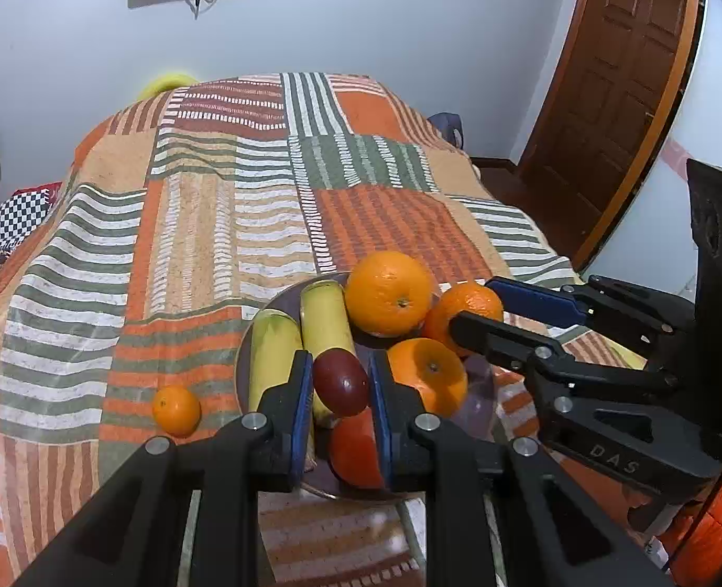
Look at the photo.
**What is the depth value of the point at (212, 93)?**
423 mm

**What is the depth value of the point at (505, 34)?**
1206 mm

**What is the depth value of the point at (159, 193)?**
306 mm

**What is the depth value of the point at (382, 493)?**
168 mm

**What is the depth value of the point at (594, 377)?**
91 mm

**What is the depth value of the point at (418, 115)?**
622 mm

